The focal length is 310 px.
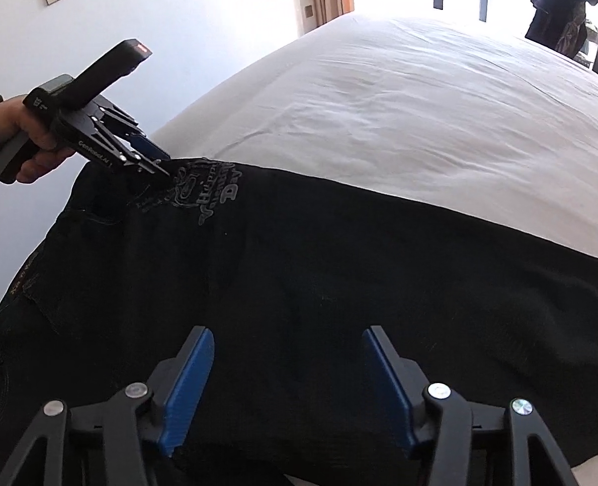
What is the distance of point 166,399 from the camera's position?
0.070 metres

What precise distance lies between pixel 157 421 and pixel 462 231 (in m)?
0.249

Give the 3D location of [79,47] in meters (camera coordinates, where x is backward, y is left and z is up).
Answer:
(-0.648, 0.708, 0.652)

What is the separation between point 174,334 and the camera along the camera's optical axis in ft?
0.669

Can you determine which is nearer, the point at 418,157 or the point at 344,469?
the point at 344,469

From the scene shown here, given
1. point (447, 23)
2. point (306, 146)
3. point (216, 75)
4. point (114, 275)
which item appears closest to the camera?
point (114, 275)

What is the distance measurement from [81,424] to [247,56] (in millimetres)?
1694

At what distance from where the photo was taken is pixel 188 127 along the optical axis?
0.369 meters

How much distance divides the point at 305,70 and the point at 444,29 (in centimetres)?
48.3

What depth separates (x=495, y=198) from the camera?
254mm

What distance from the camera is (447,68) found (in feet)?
1.388

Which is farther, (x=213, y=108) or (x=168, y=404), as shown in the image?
(x=213, y=108)

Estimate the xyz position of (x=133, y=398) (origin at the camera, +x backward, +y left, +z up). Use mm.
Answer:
(-67, 45, -42)

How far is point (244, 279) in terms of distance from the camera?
0.227 metres

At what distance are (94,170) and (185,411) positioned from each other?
32.6 cm

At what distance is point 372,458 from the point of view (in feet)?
0.463

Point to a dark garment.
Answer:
[563,1]

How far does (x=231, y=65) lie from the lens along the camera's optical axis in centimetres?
132.4
